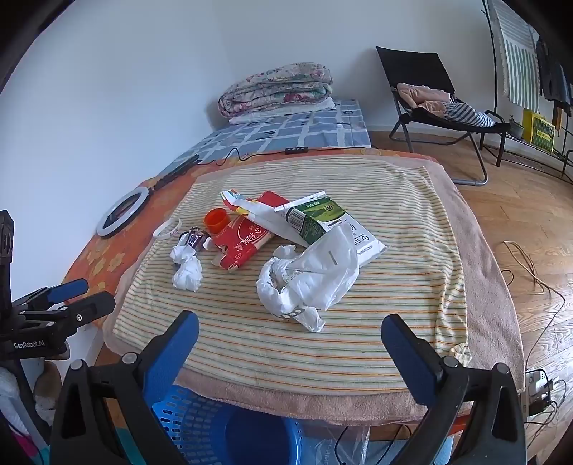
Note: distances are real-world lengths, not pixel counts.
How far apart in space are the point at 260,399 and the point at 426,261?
0.274 m

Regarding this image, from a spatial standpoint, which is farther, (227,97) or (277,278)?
(227,97)

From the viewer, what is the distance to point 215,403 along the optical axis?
0.366 m

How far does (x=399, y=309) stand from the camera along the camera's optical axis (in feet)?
0.749

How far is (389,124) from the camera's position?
151.6 centimetres

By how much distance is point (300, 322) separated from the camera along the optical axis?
23.7 cm

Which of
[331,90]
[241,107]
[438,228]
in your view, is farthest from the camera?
[241,107]

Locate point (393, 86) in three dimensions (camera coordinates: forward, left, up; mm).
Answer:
(1041, -697, 1082)

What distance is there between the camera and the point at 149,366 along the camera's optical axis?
60 mm

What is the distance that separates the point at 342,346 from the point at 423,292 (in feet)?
0.402

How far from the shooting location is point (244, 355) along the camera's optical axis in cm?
23.0

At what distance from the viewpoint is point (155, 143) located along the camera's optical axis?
0.901 metres

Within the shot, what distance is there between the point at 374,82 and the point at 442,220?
1.653m

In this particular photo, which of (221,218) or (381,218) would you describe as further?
(221,218)

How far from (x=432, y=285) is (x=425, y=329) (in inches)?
2.39

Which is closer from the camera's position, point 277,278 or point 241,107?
point 277,278

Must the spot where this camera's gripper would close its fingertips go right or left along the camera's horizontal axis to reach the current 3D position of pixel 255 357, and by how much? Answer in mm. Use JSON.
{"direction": "left", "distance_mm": 38}

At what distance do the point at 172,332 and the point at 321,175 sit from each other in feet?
1.431

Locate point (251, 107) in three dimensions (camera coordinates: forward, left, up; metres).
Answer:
(1.190, 0.237, 0.906)

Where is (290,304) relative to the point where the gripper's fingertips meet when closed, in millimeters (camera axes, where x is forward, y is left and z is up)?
(94, -1, -22)

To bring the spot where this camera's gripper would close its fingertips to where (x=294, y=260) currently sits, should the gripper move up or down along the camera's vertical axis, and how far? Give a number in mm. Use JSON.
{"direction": "up", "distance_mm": 23}

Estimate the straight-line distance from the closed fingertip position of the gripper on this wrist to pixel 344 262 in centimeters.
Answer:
11.3

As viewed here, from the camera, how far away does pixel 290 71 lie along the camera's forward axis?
97.2 cm

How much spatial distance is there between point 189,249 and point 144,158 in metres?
0.884

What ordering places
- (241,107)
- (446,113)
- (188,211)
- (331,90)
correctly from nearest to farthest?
(188,211) → (446,113) → (331,90) → (241,107)

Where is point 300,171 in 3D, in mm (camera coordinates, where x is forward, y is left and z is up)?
(482, -28, 178)

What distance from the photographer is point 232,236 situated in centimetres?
33.8
